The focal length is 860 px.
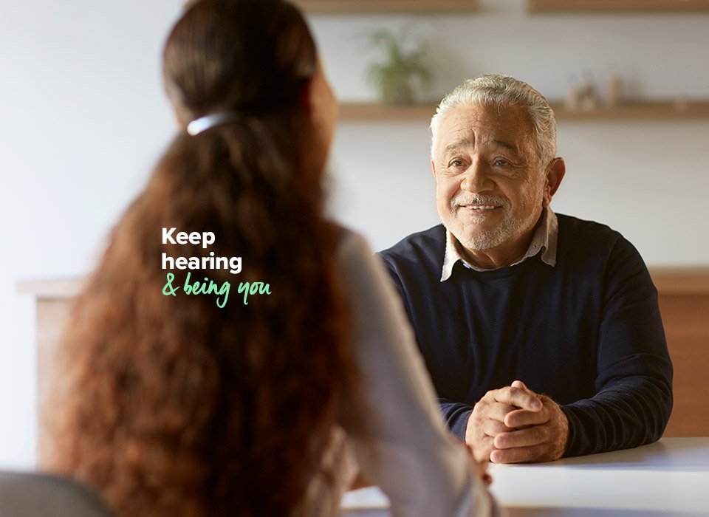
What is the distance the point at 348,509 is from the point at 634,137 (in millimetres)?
3220

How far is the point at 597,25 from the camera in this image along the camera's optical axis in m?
3.90

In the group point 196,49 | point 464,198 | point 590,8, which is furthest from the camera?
point 590,8

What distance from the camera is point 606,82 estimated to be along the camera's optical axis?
12.7 feet

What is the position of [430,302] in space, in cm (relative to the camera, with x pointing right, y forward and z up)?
(17, 194, -10)

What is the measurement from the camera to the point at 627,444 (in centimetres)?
146

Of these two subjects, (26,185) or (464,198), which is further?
(26,185)

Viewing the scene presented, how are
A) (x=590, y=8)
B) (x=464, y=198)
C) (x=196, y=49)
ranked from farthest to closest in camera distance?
(x=590, y=8) > (x=464, y=198) > (x=196, y=49)

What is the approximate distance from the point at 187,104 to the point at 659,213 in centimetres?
348

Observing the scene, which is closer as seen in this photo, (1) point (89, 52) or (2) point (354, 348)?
(2) point (354, 348)

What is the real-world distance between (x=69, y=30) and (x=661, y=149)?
2.83 m

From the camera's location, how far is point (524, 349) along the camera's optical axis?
73.5 inches

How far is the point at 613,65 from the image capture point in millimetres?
3922

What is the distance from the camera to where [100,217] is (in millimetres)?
4105

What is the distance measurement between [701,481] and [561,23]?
305cm

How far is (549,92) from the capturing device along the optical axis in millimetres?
3926

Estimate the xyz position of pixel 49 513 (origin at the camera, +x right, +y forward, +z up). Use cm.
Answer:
(-20, 56, -17)

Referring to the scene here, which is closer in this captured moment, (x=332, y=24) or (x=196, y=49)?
(x=196, y=49)

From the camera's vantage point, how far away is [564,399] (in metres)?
1.83

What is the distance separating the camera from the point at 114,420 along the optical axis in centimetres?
80

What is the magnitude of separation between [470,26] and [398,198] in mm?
846

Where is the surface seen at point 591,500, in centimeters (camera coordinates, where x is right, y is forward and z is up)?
(32, 114, -32)

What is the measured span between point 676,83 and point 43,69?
9.70 feet
